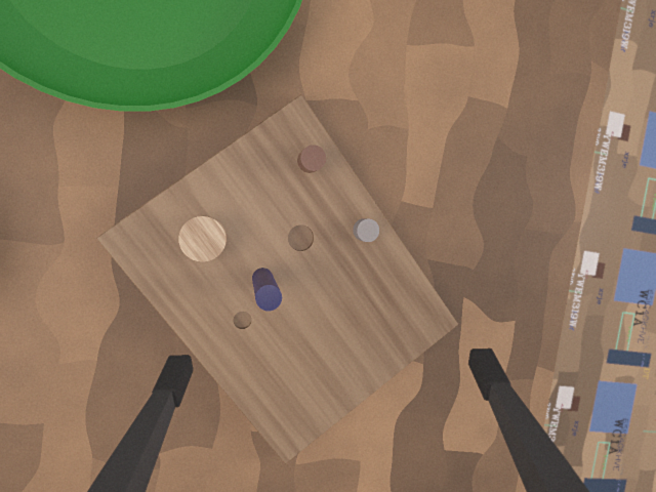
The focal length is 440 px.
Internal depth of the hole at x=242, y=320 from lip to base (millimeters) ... 3 millimeters
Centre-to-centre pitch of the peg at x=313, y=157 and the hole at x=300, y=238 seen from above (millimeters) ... 40 millimeters
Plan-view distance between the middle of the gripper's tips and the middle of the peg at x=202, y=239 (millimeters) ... 59 millimeters
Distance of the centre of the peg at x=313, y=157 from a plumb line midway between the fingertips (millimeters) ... 75 millimeters
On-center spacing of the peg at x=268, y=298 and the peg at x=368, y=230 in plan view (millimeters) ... 59 millimeters
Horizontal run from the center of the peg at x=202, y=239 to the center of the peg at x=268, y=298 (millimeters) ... 35 millimeters
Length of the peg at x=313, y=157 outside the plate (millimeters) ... 13 millimeters
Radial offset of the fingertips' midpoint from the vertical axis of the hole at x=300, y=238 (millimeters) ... 35 millimeters
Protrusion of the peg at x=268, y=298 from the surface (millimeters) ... 52 millimeters
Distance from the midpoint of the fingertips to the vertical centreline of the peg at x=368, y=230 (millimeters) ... 52 millimeters
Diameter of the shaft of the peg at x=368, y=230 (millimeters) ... 12 millimeters
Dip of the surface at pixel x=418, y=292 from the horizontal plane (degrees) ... 0 deg
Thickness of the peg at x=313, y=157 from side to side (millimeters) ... 12 millimeters
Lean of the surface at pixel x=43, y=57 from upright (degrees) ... 56 deg
